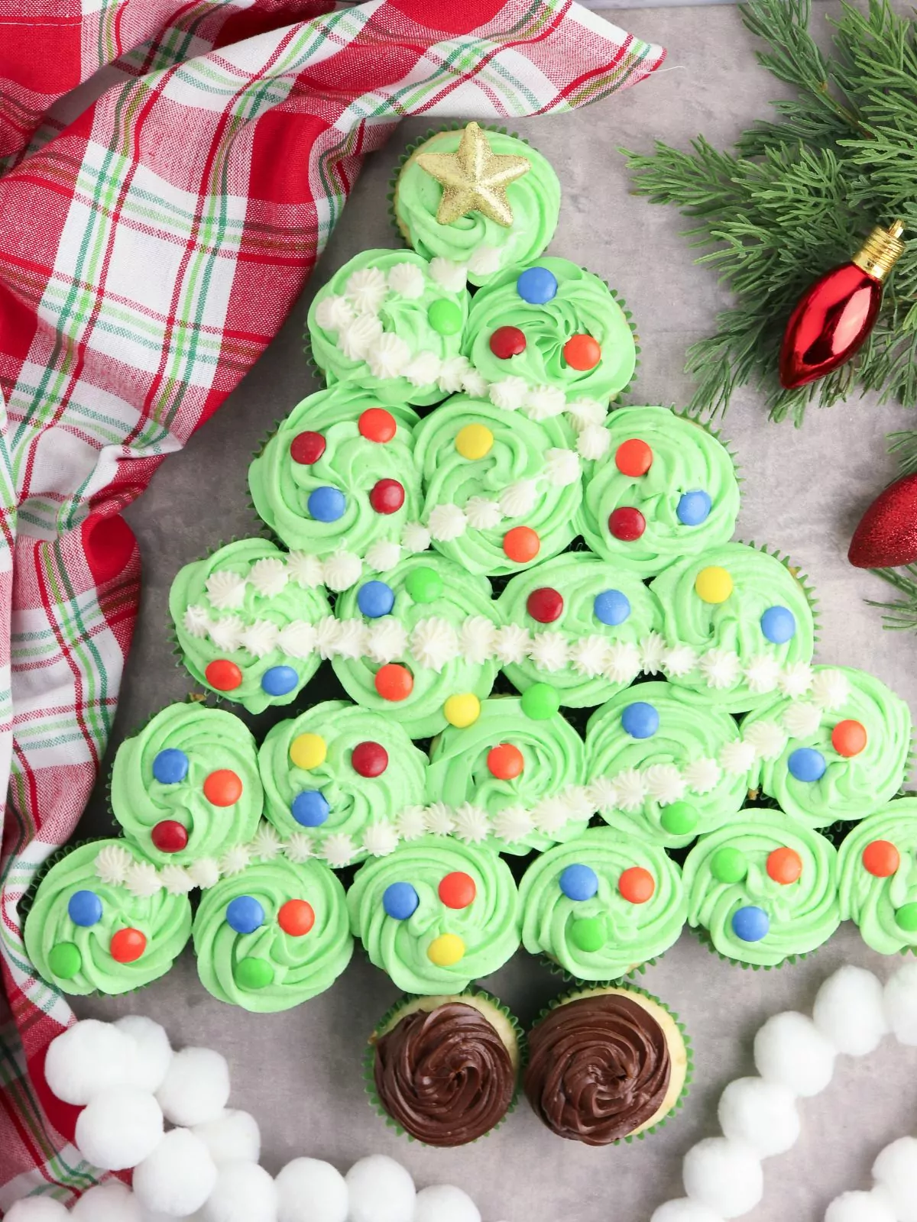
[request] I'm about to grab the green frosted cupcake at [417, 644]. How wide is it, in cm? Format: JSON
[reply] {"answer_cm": 6.4}
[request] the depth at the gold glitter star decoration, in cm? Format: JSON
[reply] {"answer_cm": 66.4}
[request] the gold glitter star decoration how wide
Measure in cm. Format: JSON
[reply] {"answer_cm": 3.6}
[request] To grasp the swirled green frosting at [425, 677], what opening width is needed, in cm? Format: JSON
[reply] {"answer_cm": 6.5}
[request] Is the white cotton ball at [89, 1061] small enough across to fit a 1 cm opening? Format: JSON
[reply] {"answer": false}
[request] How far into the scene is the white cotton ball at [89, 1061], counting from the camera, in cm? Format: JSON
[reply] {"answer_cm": 70.4}
